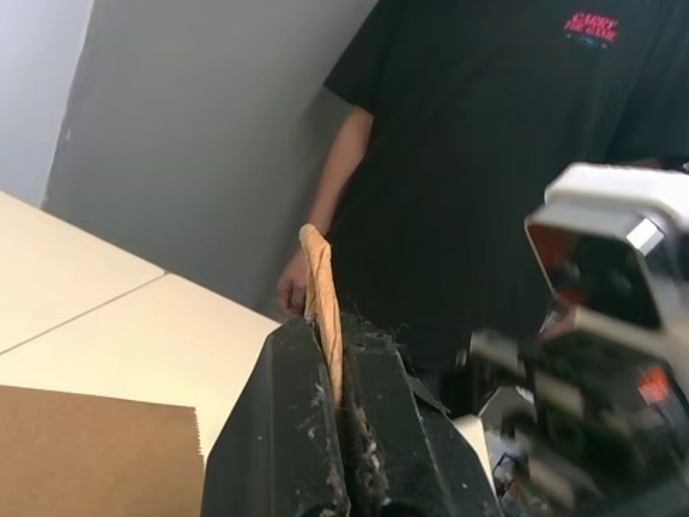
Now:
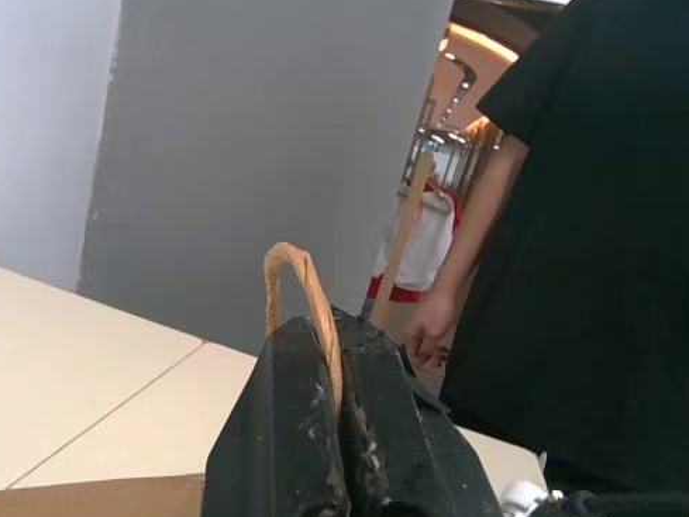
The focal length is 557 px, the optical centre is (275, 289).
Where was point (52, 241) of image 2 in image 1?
[19, 155]
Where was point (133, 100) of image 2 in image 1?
[120, 16]
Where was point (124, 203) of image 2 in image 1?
[99, 125]
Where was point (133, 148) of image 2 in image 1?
[114, 68]
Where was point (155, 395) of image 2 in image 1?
[111, 315]
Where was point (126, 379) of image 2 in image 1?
[82, 296]
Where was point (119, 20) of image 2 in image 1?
out of view
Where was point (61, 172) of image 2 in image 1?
[35, 82]
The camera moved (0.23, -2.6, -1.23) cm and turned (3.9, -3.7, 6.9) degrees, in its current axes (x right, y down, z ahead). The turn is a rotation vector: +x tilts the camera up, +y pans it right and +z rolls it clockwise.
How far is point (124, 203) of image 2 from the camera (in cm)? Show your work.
Match in image 1: (99, 125)
Lens distortion: small
Without the rotation = (99, 125) rotated by (-3.9, 3.7, -6.9) degrees = (125, 187)
Parallax in y = 187 - 203 = -16 px
Pixels from centre = 187 - 289 = -102 px
Depth = (focal length * move down - pixels from centre * move ahead) / parallax = (557 * (-2.6) - (-102) * (-1.23)) / (-16) = (-1448.2 - 125.46) / (-16) = -1573.66 / (-16) = 98.4 cm
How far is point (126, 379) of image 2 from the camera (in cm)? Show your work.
Match in image 1: (82, 296)
Lens distortion: small
Without the rotation = (82, 296) rotated by (-3.9, 3.7, -6.9) degrees = (125, 354)
Parallax in y = 354 - 379 = -25 px
Pixels from centre = 354 - 289 = 65 px
Depth = (focal length * move down - pixels from centre * move ahead) / parallax = (557 * (-2.6) - 65 * (-1.23)) / (-25) = (-1448.2 - (-79.95)) / (-25) = -1368.25 / (-25) = 54.7 cm
